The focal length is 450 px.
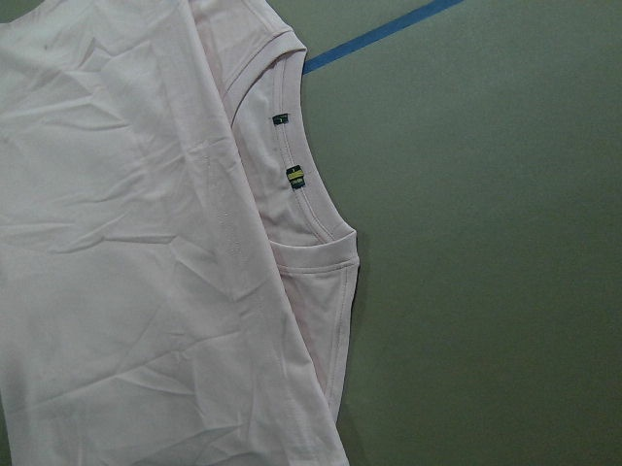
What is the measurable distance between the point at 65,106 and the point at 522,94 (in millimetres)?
398

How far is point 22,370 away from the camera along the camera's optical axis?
40.6cm

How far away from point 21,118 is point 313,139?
307mm

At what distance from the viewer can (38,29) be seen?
45.2 centimetres

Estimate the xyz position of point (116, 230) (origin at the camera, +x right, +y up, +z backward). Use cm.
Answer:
(-17.1, 0.1, -39.1)

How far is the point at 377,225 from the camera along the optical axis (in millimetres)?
324

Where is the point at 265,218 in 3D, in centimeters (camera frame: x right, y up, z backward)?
(-3.6, 1.0, -35.2)

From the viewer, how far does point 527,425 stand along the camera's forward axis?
0.918 ft

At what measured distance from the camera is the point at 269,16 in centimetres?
36.5

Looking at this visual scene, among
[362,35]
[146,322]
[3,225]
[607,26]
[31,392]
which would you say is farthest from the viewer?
[3,225]

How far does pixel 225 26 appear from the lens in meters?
0.38

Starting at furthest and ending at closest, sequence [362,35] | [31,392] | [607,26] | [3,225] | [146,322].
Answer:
[3,225]
[31,392]
[146,322]
[362,35]
[607,26]

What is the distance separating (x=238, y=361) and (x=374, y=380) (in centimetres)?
10.4

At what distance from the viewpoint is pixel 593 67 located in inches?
11.50

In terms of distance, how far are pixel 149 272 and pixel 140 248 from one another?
23mm

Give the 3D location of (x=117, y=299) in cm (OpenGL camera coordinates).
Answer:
(-16.6, -5.8, -38.3)

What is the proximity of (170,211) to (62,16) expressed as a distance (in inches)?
9.64

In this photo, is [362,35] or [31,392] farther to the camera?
[31,392]

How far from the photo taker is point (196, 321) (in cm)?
35.8

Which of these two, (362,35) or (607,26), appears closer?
(607,26)

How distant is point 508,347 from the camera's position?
288 mm

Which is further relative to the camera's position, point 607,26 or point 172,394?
point 172,394

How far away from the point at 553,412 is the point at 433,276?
10.9 cm
